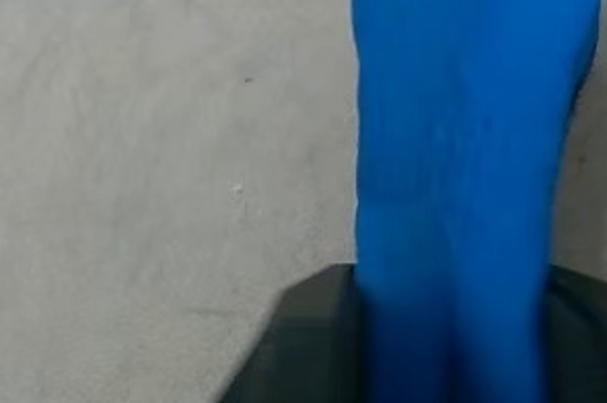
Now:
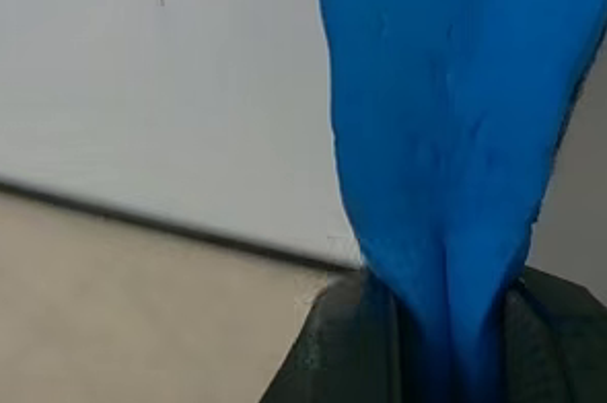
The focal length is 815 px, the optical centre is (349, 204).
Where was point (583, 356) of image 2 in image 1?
on the gripper
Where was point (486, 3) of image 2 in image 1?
moved
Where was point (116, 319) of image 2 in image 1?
out of view
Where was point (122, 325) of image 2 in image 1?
out of view
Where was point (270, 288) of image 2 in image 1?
out of view
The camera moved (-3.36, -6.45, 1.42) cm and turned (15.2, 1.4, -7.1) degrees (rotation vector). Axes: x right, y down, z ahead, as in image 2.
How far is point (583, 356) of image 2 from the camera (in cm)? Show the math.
Same point in image 1: it moves with the camera, so can't triangulate
Depth ≈ 7.3 cm
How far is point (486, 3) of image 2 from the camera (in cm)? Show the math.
Same point in image 1: it moved, so can't triangulate
Depth ≈ 9.4 cm
